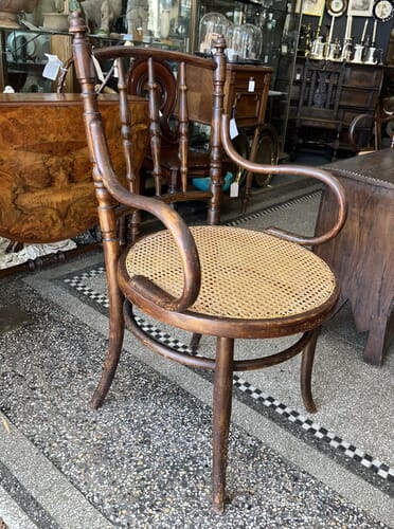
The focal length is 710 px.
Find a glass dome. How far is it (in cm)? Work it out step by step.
Pixel: (211, 31)
Opposite edges: (200, 52), (219, 13)
Size in pixels = sqrt((219 - 200)^2 + (52 - 13)^2) = 43 px
Real size: about 19.6 cm
Distance = focal length * real size / size in pixels = 710 * 19.6 / 43 = 323.6 cm
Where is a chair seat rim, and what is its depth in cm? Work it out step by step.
Pixel: (228, 322)
Opposite edges: (124, 294), (321, 322)
Size in pixels = sqrt((321 - 124)^2 + (322 - 294)^2) = 199 px
Real size: about 35.8 cm
Distance = focal length * real size / size in pixels = 710 * 35.8 / 199 = 127.7 cm
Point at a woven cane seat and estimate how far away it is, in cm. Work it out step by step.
Pixel: (238, 273)
Opposite edges: (128, 256), (334, 288)
Size in pixels = sqrt((334 - 128)^2 + (288 - 256)^2) = 208 px
Real size: about 42.1 cm
Distance = focal length * real size / size in pixels = 710 * 42.1 / 208 = 143.7 cm
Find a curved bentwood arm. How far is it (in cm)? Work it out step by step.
Pixel: (165, 219)
Opposite edges: (91, 122), (193, 302)
Size in pixels = sqrt((193 - 91)^2 + (302 - 122)^2) = 207 px
Real size: about 35.9 cm
Distance = focal length * real size / size in pixels = 710 * 35.9 / 207 = 123.1 cm
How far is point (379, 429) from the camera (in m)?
1.678
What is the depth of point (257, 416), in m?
1.690
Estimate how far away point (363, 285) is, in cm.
193.7
